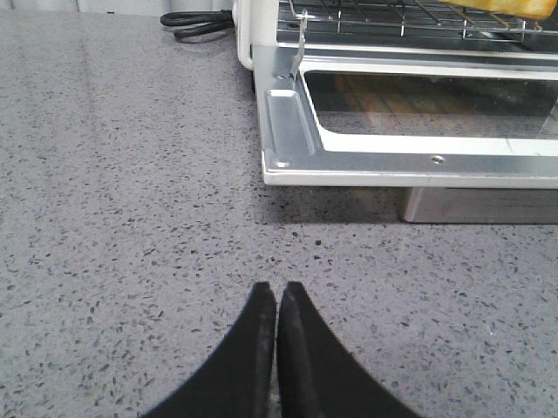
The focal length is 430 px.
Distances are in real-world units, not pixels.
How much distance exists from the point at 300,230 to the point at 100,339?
0.323 feet

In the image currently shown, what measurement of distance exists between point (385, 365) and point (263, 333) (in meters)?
0.09

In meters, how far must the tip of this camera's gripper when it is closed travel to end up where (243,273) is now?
0.07

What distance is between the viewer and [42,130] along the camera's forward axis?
11.03 inches

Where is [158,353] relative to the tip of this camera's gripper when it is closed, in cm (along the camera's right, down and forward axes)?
(-4.2, 2.4, 3.7)

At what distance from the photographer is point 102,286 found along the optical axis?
176 mm

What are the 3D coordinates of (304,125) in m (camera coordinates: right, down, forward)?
(0.013, -0.035, 0.230)

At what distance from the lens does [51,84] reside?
344mm

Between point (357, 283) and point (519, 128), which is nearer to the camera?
point (357, 283)

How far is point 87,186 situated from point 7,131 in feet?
0.30

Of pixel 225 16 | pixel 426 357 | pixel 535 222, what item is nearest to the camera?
pixel 426 357

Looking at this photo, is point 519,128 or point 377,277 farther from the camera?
point 519,128

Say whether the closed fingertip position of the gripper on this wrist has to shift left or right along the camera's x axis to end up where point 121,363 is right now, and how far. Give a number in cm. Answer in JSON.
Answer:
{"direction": "left", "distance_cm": 5.4}

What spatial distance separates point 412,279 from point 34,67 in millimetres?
354

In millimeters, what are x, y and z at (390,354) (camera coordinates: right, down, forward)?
(40, 59, 157)

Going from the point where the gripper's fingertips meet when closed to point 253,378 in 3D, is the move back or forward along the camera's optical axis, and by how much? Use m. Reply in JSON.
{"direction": "back", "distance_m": 0.046}

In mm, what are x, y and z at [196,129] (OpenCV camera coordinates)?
(-57, -43, 293)

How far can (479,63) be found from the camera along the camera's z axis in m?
0.33

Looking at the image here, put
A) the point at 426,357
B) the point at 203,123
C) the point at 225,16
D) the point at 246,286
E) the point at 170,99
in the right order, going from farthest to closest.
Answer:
the point at 225,16
the point at 170,99
the point at 203,123
the point at 246,286
the point at 426,357

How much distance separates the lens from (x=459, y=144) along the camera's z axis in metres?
0.22

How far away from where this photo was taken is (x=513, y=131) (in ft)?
1.04

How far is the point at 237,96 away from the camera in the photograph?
1.130 ft

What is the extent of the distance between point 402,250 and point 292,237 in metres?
0.05

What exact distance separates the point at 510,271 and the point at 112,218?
188mm

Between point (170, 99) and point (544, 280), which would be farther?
point (170, 99)

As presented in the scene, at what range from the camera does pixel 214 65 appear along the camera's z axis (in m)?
0.40

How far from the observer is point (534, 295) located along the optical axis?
18.4 centimetres
